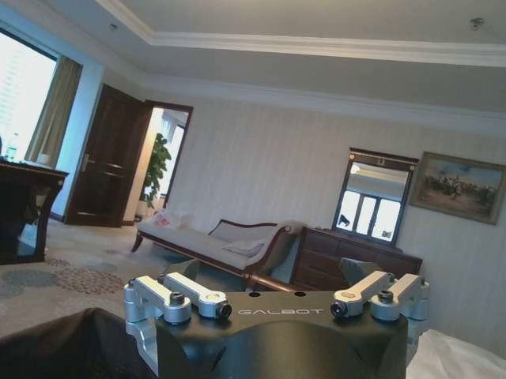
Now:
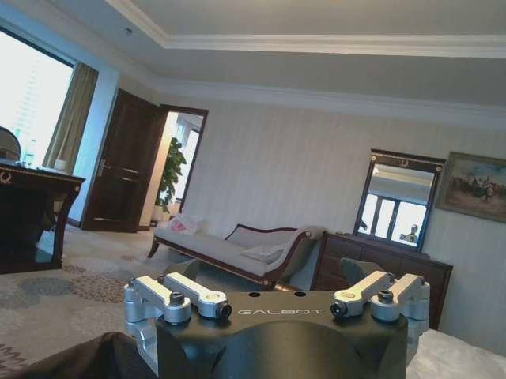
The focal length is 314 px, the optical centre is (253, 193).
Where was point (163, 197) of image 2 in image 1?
[148, 193]
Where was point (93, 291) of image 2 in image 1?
[76, 283]
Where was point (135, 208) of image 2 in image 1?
[119, 202]
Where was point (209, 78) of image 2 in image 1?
[194, 75]
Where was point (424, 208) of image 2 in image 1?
[398, 204]
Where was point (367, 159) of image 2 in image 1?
[346, 157]
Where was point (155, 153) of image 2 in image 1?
[140, 148]
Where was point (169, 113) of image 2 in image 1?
[154, 109]
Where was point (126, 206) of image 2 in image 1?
[110, 201]
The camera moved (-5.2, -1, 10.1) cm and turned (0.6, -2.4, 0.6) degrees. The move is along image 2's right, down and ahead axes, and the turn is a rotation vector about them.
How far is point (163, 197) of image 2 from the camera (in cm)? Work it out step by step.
Same point in image 1: (148, 193)
Lens distortion: small
Corrected for the turn = (148, 193) rotated by (-0.6, 2.4, -0.6) degrees = (162, 197)
Shift in x = 162 - 163 = -1 px, too small to triangulate
Estimated depth ≈ 560.8 cm
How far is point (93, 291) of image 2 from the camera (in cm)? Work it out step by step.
Same point in image 1: (76, 283)
Lens distortion: small
Corrected for the turn = (76, 283) rotated by (-0.6, 2.4, -0.6) degrees = (93, 286)
Shift in y = 286 - 291 = -5 px, too small to triangulate
Estimated depth ≈ 246.9 cm
